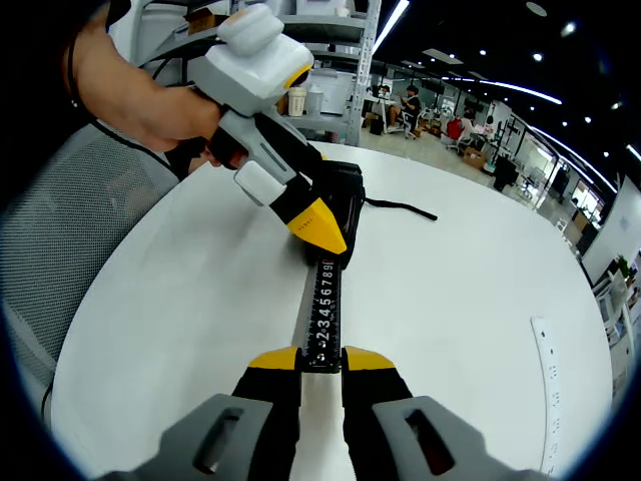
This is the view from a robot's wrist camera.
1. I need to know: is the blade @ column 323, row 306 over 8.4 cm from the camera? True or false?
True
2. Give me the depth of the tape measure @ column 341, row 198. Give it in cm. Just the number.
17.7
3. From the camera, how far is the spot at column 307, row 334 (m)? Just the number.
0.125
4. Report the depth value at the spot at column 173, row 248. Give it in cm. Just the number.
19.9
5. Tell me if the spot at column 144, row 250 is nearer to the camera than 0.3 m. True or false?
True
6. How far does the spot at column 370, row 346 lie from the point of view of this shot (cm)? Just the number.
15.3
